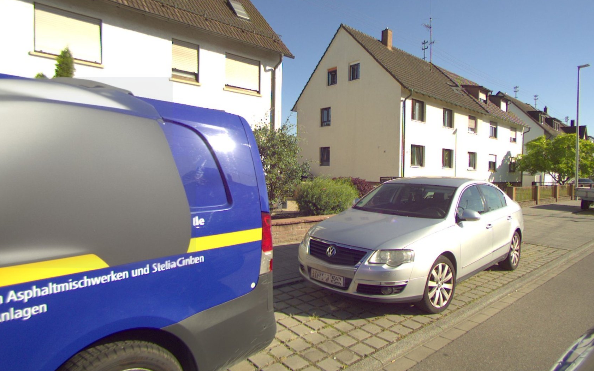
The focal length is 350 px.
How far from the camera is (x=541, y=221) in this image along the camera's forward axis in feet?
37.3

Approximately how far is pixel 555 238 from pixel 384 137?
43.2 feet

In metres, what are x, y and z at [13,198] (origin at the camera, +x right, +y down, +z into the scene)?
(-1.13, 0.05, 1.41)

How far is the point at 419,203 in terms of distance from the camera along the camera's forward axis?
590 centimetres

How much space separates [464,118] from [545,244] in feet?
64.5

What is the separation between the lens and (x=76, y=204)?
1.54 meters

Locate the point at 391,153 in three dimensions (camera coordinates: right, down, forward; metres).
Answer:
(5.58, -1.83, 20.65)

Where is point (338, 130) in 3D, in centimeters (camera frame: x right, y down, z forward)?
(282, -360, 2379)

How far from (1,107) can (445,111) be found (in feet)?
85.0

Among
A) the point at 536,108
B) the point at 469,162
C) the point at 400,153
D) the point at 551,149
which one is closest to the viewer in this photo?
the point at 400,153

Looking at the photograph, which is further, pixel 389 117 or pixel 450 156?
pixel 450 156

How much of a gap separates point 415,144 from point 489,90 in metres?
14.4

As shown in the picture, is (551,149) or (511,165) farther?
(511,165)

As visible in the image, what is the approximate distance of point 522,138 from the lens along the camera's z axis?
34.0 m

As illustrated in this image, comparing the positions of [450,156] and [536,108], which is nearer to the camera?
[450,156]

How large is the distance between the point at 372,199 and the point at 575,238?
266 inches

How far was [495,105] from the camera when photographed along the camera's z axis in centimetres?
3043

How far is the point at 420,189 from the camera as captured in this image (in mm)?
5054

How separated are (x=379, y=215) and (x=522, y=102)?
47.1 m

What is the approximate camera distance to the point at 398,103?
66.2ft

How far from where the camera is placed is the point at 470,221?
4.40m

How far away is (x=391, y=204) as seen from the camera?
5179mm

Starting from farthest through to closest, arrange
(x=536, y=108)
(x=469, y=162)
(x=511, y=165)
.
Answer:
(x=536, y=108) → (x=511, y=165) → (x=469, y=162)
